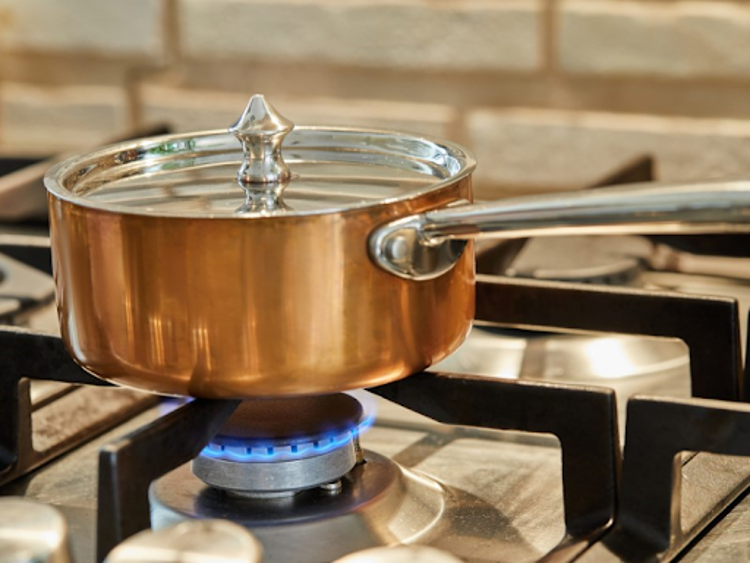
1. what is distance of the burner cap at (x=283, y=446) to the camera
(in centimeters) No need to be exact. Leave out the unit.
71
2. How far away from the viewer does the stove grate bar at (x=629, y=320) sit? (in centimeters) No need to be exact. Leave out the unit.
81
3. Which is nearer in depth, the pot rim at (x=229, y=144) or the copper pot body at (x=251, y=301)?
copper pot body
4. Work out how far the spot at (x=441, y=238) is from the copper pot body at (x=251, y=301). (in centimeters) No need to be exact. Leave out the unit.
7
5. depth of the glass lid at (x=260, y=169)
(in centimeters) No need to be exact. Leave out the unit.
73
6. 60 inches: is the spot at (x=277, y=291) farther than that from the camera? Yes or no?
no
